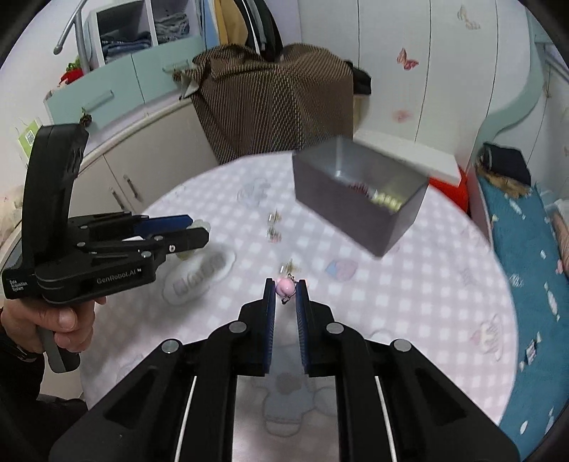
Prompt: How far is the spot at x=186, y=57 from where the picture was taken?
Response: Approx. 669 mm.

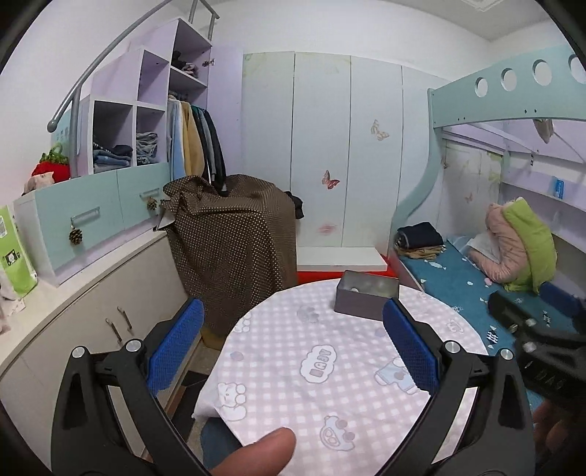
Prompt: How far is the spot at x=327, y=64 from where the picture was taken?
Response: Approx. 1241 mm.

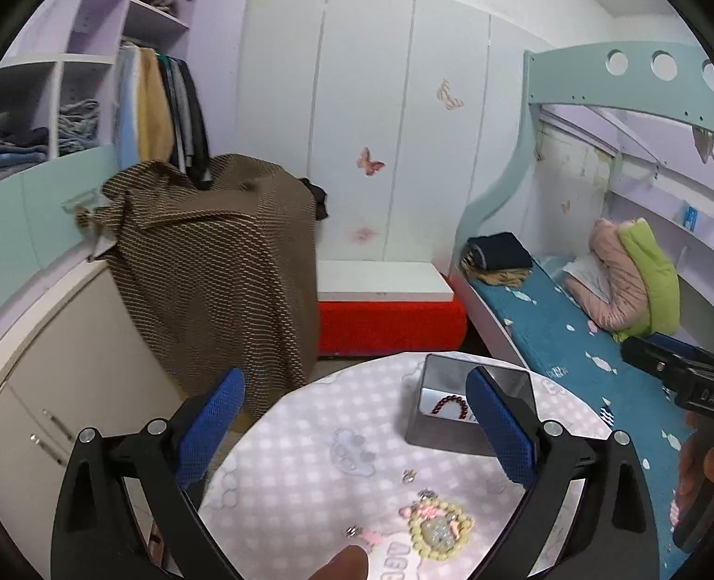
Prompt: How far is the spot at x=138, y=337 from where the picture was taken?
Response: Approx. 652 mm.

